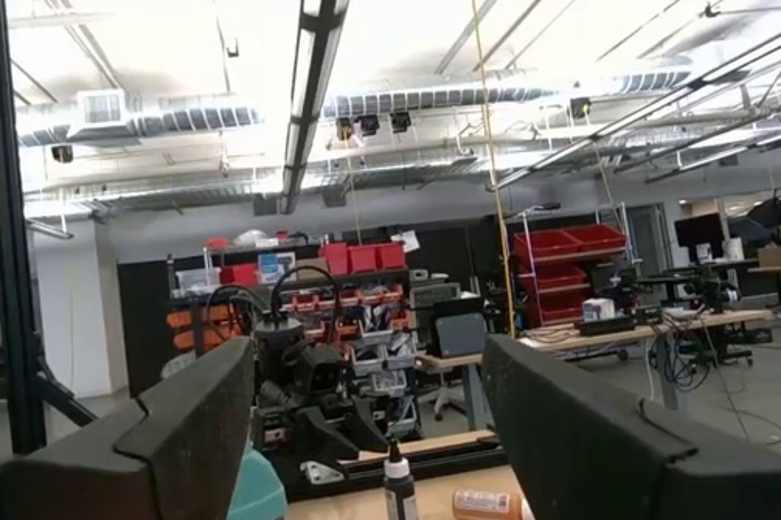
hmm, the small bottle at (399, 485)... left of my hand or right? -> Right.
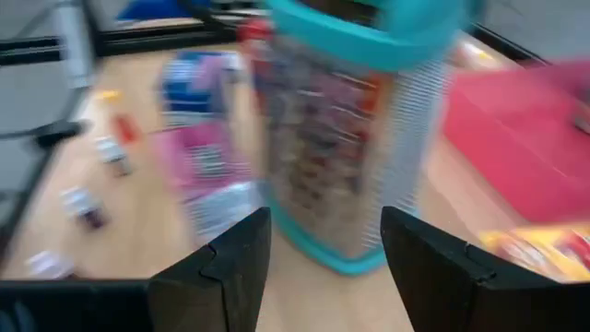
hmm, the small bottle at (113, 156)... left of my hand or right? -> Left.
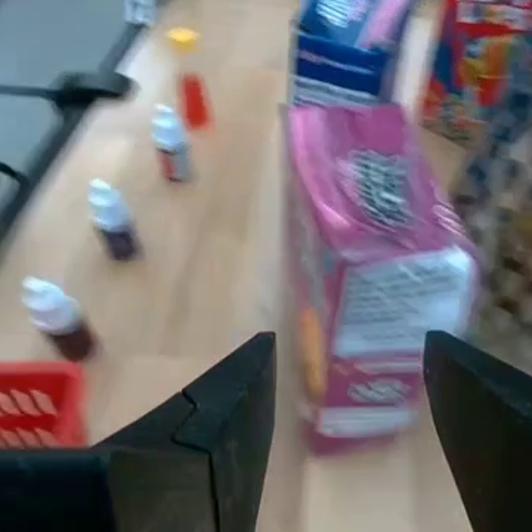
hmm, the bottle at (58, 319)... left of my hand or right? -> Left.
